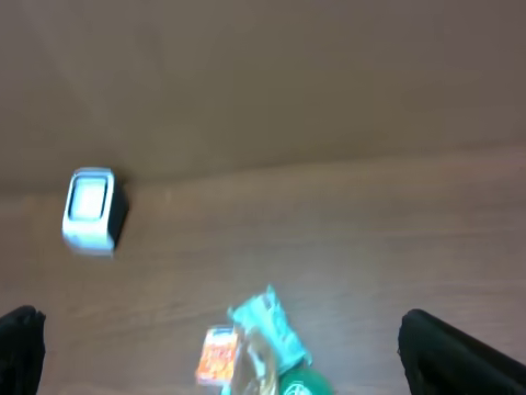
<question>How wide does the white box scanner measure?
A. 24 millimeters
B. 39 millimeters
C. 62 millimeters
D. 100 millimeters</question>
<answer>D</answer>
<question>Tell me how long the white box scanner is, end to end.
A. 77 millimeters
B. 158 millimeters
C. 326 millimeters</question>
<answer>B</answer>
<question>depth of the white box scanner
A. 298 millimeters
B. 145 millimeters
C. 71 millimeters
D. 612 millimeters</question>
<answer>D</answer>
